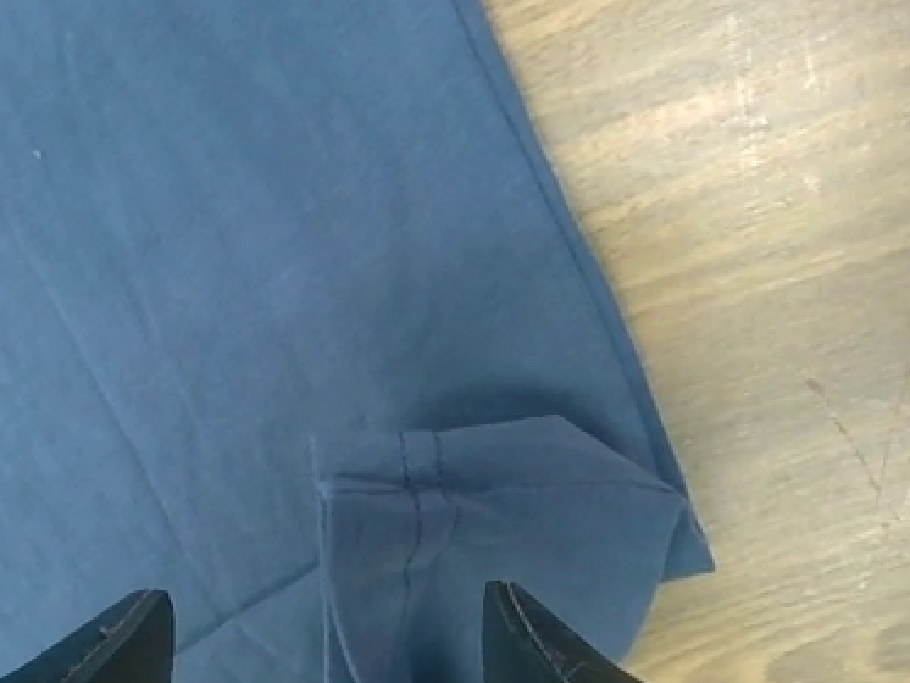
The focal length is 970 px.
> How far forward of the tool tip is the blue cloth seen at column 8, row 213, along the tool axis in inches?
5.0in
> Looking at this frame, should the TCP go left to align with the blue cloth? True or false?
true
